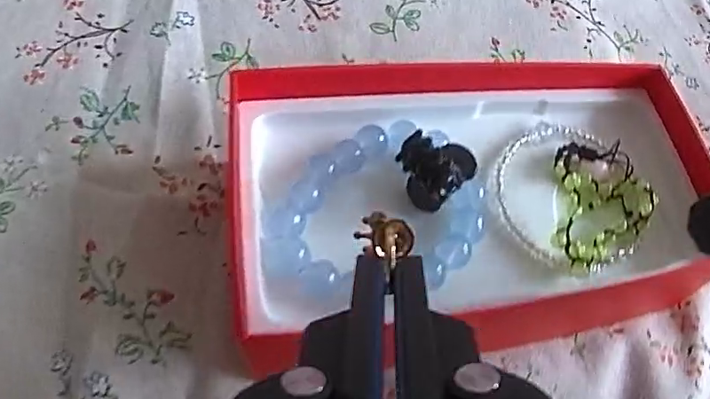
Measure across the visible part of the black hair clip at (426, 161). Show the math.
Real span ~ 2.3 cm
Edges: (405, 138), (455, 192)
Span in the image = sqrt((455 - 405)**2 + (192 - 138)**2) = 74 px
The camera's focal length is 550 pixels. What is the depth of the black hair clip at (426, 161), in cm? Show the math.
Distance = focal length * real span / span in the image = 550 * 2.3 / 74 = 17.1 cm
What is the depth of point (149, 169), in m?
0.205
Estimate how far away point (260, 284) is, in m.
0.152
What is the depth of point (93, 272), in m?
0.175
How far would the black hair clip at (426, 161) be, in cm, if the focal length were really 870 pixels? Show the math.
Distance = focal length * real span / span in the image = 870 * 2.3 / 74 = 27.0 cm
